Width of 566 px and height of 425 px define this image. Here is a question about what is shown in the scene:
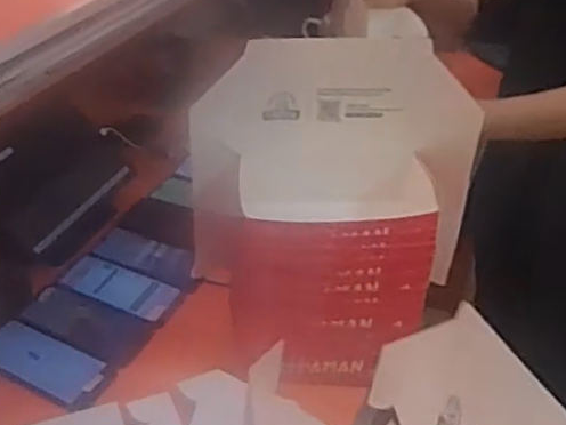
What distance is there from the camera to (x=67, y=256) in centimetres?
88.6

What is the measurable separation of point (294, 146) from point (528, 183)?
1.981ft

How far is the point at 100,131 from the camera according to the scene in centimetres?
102.9

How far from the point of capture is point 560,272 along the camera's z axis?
1222 millimetres

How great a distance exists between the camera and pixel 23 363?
0.745 metres

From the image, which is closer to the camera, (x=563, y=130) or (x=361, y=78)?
(x=361, y=78)

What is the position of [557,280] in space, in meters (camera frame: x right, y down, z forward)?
(0.430, 0.114, 1.228)

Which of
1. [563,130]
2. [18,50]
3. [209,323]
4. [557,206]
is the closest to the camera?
[18,50]

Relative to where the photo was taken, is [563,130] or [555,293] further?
[555,293]

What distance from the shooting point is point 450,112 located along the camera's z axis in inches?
28.27

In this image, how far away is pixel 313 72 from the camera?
698 millimetres

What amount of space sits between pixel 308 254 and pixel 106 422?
10.69 inches

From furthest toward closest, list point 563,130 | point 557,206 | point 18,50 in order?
1. point 557,206
2. point 563,130
3. point 18,50

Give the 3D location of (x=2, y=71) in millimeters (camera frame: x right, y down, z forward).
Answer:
(-285, -144, 658)

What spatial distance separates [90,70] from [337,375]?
0.591 meters

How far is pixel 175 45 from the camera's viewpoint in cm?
139.8

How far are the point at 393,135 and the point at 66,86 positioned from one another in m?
0.507

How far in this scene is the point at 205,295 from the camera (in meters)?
0.887

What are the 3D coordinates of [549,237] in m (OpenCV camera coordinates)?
(0.412, 0.043, 1.214)

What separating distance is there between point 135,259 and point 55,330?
17.3 centimetres

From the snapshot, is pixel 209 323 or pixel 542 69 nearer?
pixel 209 323

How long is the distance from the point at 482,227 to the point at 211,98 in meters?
0.686

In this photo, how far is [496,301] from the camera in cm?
126.7
